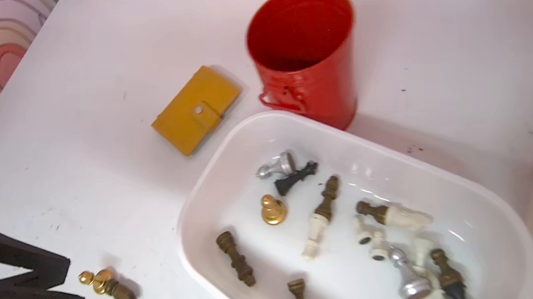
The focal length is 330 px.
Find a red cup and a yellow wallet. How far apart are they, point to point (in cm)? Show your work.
Red cup: at (296, 11), depth ≈ 32.3 cm
Yellow wallet: at (191, 115), depth ≈ 42.0 cm
Difference in the image plane ≈ 14.1 cm
Depth difference = 42.0 − 32.3 = 9.7 cm
Distance = √(difference in the image plane² + depth difference²) = √(14.1² + 9.7²) = 17.1 cm
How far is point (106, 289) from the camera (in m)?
0.363
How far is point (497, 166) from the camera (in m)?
0.294
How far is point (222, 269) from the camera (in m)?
0.340
